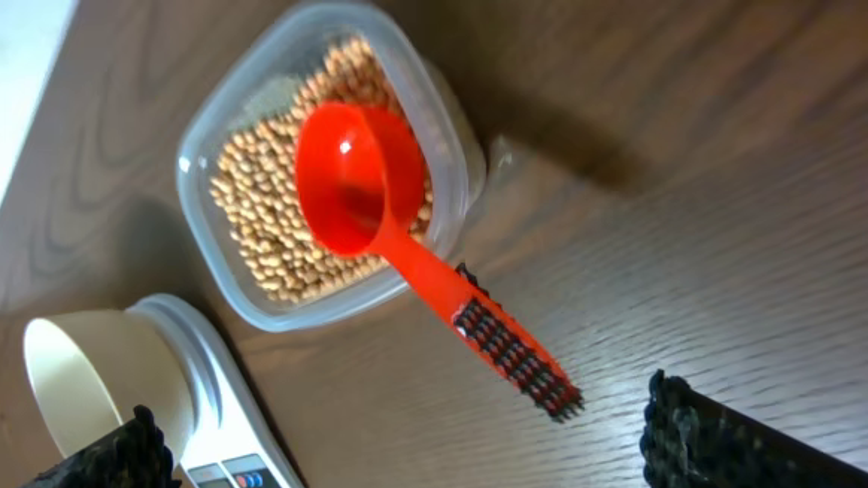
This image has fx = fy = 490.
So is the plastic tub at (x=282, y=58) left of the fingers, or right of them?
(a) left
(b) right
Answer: a
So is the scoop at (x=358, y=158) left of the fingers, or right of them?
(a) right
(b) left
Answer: b
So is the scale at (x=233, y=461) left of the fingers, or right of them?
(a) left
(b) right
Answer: a
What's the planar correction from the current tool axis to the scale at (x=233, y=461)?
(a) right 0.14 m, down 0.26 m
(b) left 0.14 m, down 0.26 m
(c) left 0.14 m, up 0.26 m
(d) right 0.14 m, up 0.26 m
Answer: b
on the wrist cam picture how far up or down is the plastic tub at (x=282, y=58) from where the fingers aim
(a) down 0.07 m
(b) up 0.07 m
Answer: b
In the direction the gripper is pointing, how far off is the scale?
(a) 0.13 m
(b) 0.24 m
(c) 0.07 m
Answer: b
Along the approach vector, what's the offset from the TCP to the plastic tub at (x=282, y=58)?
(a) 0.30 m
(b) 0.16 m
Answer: b
